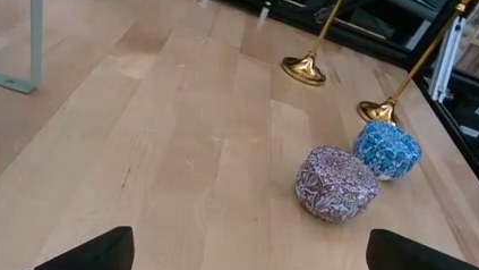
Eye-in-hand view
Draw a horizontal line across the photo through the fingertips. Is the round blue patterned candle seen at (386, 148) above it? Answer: Yes.
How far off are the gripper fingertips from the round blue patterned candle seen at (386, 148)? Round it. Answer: 0.31 meters.
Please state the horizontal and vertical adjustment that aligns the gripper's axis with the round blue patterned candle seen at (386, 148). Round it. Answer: 0.16 meters to the right, then 0.04 meters down.
